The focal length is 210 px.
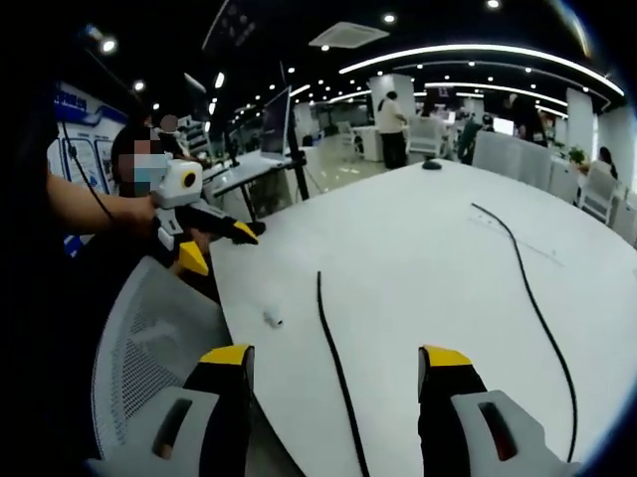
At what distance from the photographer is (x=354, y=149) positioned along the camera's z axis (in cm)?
451.6

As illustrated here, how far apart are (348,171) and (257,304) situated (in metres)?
3.959

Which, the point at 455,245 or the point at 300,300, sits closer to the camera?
the point at 300,300

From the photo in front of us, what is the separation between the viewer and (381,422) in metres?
0.159

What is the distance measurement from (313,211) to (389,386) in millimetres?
520

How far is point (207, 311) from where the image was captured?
0.316 metres

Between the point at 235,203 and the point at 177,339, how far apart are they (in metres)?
1.622

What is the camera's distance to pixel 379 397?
18.6cm

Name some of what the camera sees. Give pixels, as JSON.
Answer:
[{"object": "mesh chair", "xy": [148, 348]}]

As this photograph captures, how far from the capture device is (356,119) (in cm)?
522.4

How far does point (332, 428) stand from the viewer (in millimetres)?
162

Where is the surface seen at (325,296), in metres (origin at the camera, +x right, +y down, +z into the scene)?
(-0.003, 0.079, 0.335)

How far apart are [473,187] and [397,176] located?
318 millimetres

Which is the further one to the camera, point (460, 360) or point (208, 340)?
point (208, 340)

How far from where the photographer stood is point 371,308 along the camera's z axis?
0.976 feet

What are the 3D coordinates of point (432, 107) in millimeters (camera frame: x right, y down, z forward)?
(1912, -2557, 2873)

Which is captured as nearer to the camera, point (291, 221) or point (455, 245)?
point (455, 245)

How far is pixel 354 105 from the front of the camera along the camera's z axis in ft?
16.798
